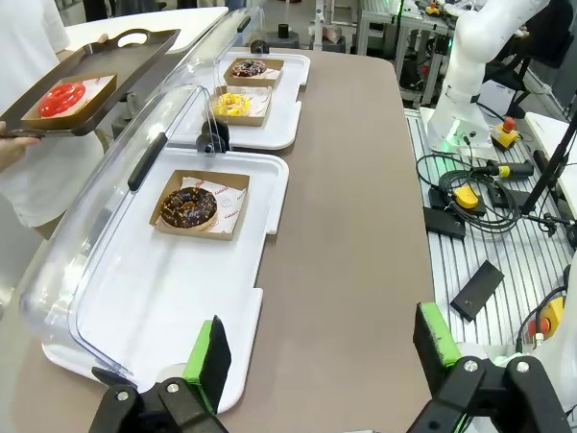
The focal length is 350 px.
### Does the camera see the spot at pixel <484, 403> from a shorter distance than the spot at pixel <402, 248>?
yes

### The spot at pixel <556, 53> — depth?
Somewhere near 194.1 cm.

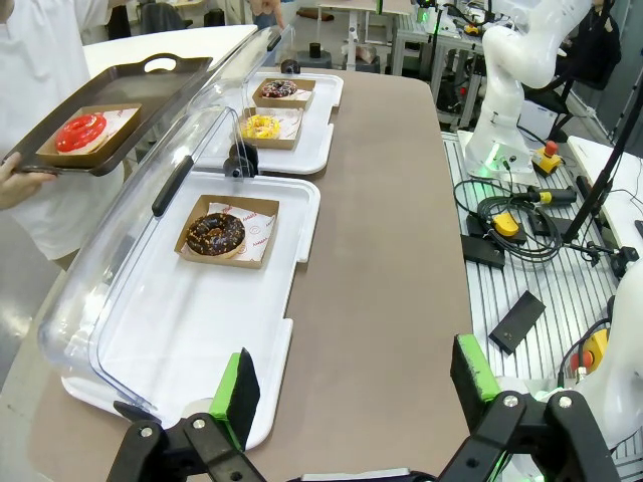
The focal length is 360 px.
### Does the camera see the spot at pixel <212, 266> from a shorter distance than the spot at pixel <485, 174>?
yes

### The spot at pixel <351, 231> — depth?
Somewhere near 60.2 cm.

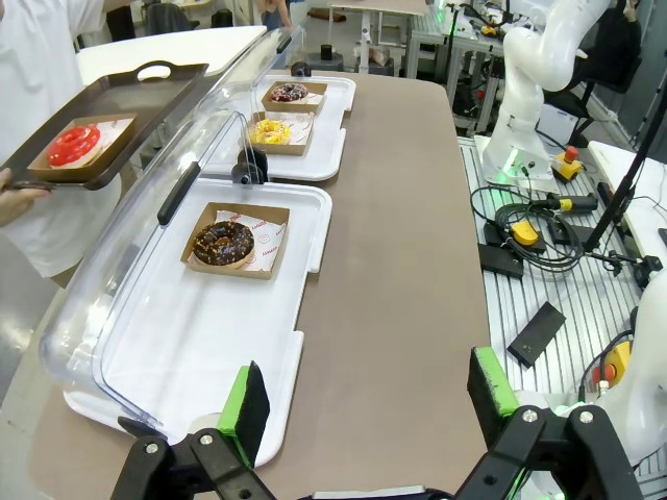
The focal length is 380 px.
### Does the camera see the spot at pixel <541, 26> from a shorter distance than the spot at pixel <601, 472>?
no

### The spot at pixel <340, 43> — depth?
Somewhere near 358.8 cm.

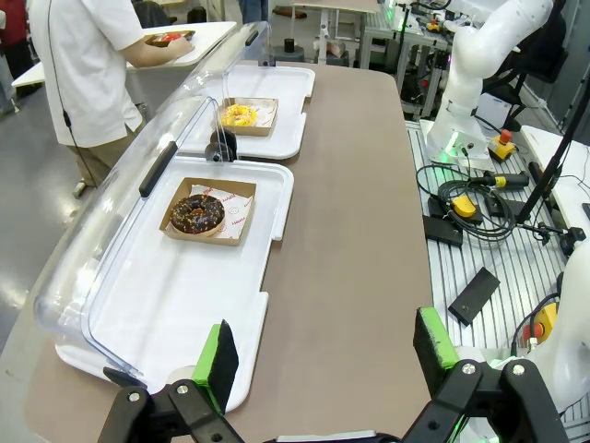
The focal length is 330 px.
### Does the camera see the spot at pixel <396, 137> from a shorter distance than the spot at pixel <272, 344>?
no

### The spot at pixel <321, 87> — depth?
Somewhere near 92.5 cm.

